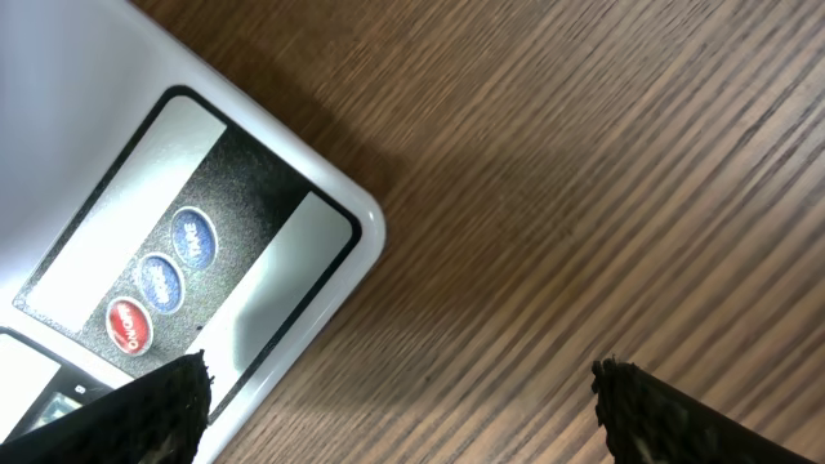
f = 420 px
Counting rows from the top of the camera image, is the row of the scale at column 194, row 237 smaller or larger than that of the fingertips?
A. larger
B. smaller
B

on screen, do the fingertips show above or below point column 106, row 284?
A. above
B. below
B

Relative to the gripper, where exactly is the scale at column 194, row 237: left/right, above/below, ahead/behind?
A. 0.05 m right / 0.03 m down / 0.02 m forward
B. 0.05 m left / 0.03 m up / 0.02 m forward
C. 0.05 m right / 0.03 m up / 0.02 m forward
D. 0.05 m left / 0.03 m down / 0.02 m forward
B

